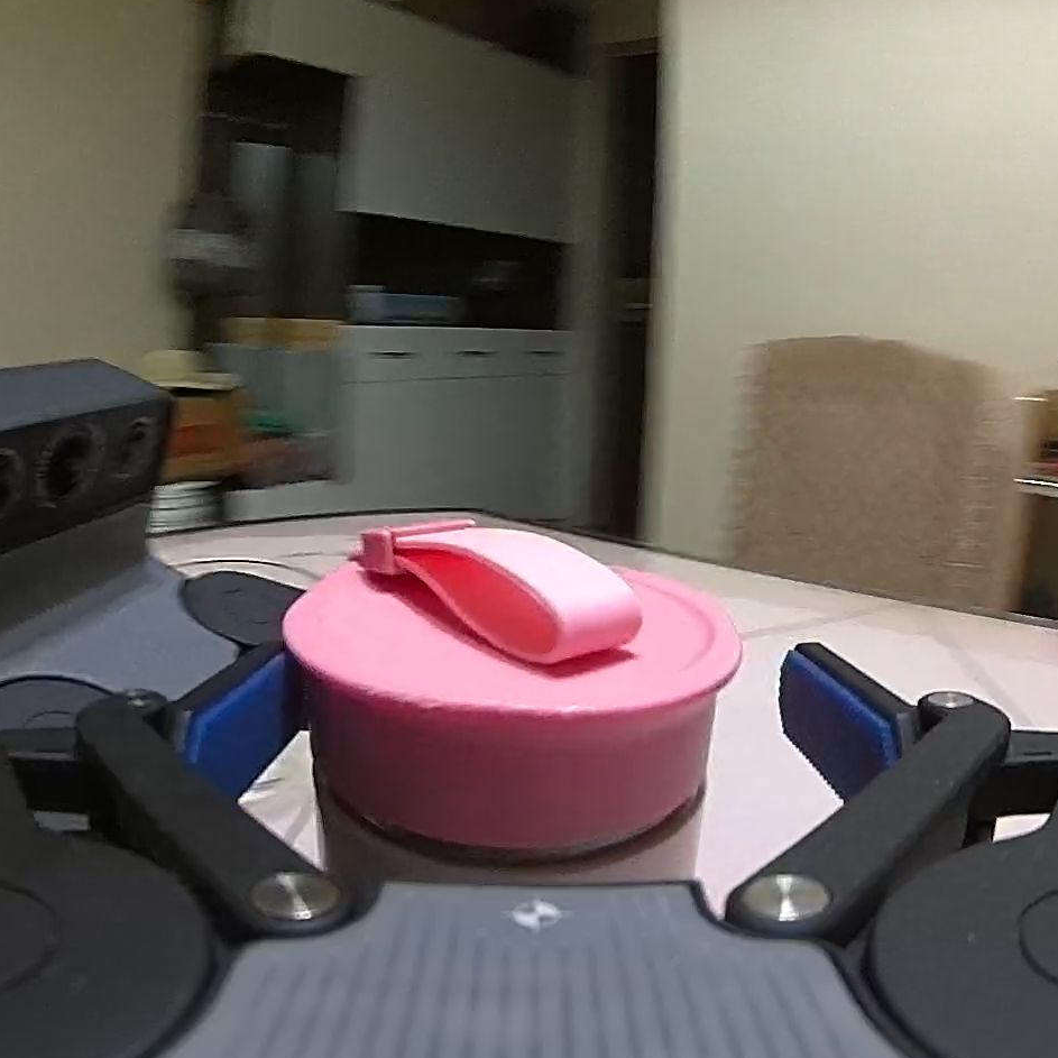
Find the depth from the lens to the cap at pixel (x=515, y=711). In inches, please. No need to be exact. Roughly 4 in
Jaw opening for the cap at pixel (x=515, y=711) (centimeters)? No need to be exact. Roughly 7 cm
